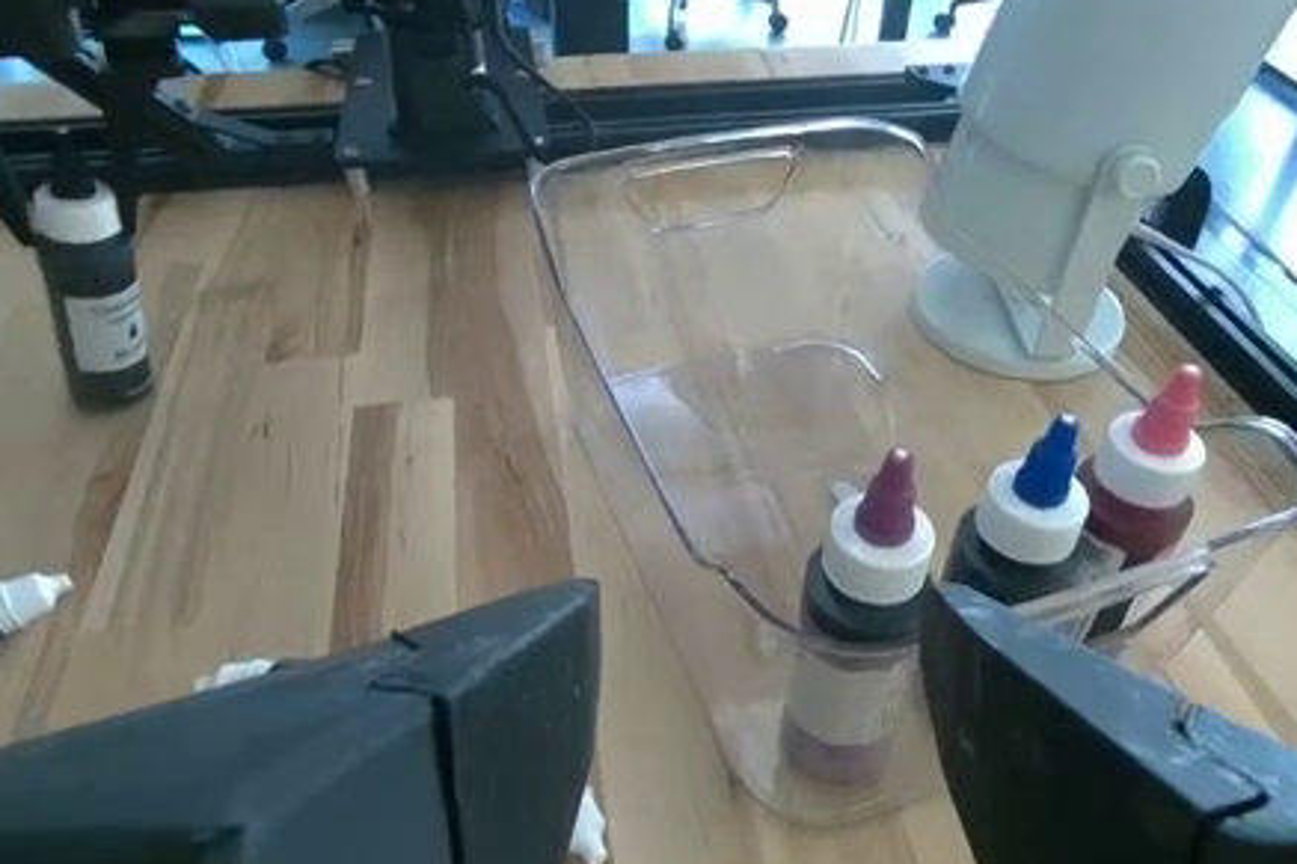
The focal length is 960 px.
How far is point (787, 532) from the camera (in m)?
0.387
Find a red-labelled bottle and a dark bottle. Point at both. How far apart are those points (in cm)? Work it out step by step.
Red-labelled bottle: at (1144, 470), depth ~ 27.6 cm
Dark bottle: at (87, 265), depth ~ 39.0 cm
Gap in the image plane ~ 38.5 cm
Depth gap = 39.0 - 27.6 = 11.4 cm
Straight-line distance = sqrt(gap in the image plane**2 + depth gap**2) = sqrt(38.5**2 + 11.4**2) = 40.2 cm
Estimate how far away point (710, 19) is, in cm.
285.3
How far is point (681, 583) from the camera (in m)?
0.367
